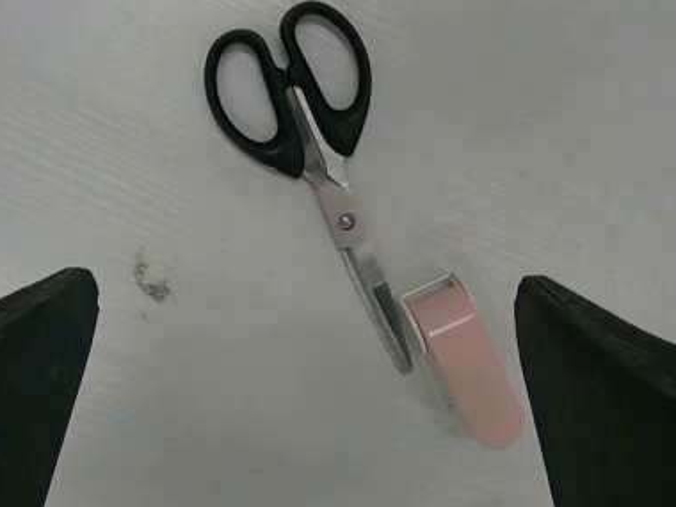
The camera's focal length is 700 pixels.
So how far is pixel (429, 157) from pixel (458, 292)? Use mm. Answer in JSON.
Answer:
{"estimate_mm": 57}
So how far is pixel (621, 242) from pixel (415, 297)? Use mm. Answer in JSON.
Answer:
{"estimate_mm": 98}
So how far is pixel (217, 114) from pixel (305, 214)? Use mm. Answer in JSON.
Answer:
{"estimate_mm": 53}
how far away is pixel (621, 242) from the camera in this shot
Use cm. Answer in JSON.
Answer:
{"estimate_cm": 30.6}
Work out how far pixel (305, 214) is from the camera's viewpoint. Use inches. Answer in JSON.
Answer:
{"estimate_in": 11.1}
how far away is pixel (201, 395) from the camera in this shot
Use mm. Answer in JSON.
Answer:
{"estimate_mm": 289}
